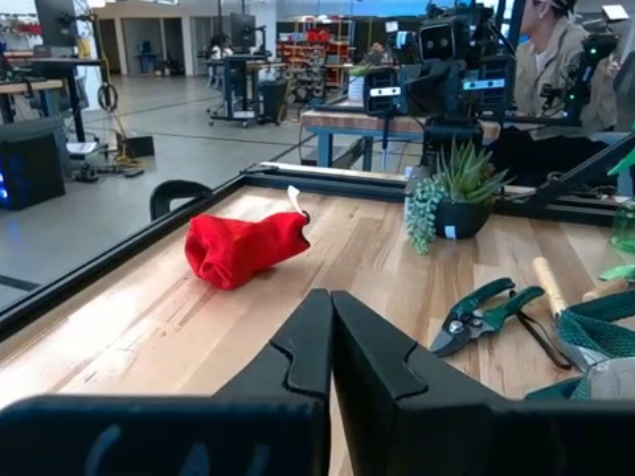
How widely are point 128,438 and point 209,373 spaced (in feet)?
1.155

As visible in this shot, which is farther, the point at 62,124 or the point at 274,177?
the point at 62,124

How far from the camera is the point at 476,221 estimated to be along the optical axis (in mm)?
625

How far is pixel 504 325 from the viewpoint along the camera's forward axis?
0.438m

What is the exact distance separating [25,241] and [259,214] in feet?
9.596

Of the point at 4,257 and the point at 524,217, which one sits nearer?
the point at 524,217

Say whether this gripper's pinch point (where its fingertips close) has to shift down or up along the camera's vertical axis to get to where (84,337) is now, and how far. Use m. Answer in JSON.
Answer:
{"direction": "down", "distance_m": 0.077}

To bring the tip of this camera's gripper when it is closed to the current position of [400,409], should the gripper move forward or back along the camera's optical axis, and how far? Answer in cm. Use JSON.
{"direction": "back", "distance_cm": 5.1}

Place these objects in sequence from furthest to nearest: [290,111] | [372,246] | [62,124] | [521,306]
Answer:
[290,111] → [62,124] → [372,246] → [521,306]

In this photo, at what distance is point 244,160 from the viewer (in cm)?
464.6

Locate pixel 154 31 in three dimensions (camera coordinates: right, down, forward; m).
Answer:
(-2.140, -2.708, 5.474)

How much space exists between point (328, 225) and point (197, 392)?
38.5 centimetres

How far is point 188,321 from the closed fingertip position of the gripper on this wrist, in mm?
353

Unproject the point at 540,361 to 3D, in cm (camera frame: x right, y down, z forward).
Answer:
(19.8, 11.0, 39.1)

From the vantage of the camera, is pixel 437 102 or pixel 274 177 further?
pixel 274 177

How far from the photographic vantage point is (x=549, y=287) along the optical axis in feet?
1.559

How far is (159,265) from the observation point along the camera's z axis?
1.768ft

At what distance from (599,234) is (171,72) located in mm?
6031

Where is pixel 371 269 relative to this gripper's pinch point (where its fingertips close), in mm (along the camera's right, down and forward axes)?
(63, 19, 436)

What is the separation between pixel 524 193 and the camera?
0.756 metres

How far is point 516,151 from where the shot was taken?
2.096 metres

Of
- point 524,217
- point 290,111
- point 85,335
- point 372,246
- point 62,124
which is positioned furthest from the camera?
point 290,111

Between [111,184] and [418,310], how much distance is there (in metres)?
4.310

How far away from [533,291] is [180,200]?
54.7cm

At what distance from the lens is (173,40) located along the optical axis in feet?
18.301

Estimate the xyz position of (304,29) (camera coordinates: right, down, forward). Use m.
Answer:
(-0.160, -2.535, 5.215)

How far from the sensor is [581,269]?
21.93 inches
